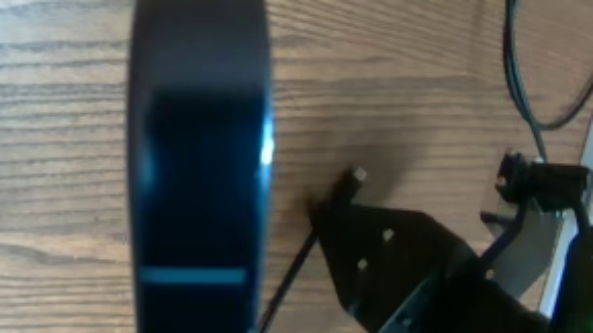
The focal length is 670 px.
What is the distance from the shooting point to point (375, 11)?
41.4 centimetres

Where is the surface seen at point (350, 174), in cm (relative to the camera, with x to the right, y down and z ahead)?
(3.3, 0.5, 43.6)

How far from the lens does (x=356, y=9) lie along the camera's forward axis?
1.322 feet

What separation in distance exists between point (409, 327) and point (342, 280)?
0.05 m

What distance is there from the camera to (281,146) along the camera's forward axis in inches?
15.42

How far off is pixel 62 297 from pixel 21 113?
0.10 metres

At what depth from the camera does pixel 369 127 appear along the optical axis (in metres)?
0.44

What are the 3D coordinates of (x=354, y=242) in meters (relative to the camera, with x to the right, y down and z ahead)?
(0.031, 0.042, 0.378)

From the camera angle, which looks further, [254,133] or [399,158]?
[399,158]

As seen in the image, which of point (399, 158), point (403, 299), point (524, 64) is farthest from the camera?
point (524, 64)

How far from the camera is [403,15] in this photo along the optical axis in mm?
431

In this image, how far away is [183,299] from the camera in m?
0.06

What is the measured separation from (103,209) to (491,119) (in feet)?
1.04

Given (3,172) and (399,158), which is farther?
(399,158)

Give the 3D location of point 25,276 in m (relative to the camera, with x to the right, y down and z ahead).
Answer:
(-0.130, 0.053, 0.306)

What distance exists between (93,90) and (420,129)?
0.799ft

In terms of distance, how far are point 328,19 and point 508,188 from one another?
0.14 metres

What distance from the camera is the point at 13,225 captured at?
295 millimetres

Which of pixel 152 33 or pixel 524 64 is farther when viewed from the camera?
pixel 524 64

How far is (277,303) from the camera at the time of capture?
42.0 cm

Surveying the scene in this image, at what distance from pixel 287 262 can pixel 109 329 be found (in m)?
0.12

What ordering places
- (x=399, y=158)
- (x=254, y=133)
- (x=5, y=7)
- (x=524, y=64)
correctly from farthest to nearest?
(x=524, y=64), (x=399, y=158), (x=5, y=7), (x=254, y=133)

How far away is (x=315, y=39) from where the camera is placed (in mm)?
387
